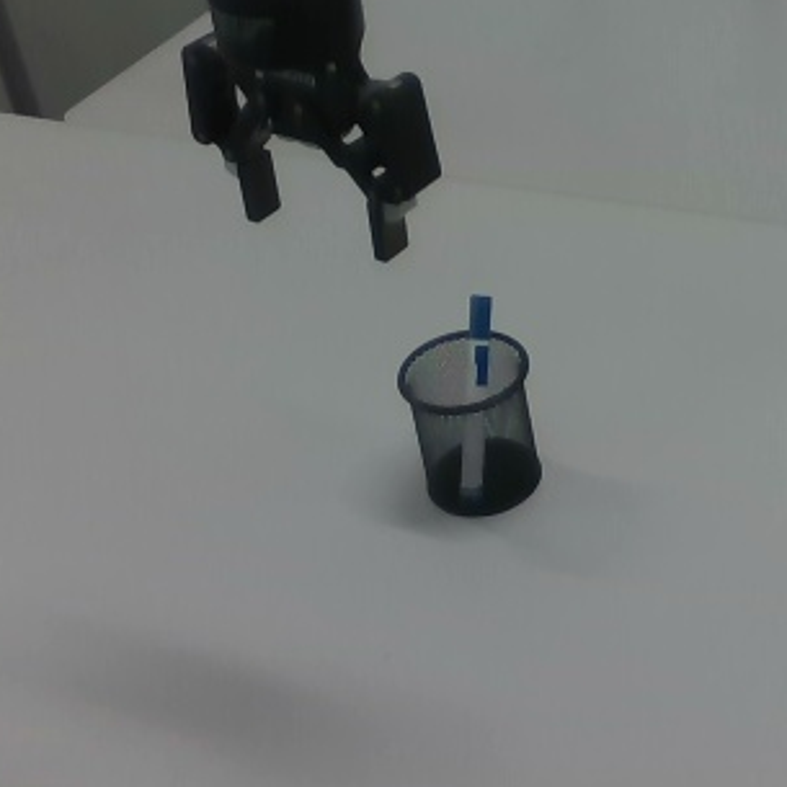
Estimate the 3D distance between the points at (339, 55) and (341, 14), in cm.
2.1
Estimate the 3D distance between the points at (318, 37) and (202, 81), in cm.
10.2
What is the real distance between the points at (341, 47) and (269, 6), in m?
0.04
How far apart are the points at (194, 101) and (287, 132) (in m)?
0.07
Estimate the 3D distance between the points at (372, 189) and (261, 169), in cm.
9.6
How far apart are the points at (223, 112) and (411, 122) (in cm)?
14.1
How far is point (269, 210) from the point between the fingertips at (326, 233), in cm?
4.3
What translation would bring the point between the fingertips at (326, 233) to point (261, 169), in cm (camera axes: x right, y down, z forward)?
-3.7, -3.6, 0.8
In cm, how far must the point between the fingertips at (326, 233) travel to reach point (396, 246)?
5.6
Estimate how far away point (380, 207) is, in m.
0.81
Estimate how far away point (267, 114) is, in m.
0.82
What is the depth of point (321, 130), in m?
0.79
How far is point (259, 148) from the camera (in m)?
0.86
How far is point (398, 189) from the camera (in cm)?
78.6
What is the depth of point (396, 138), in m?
0.77
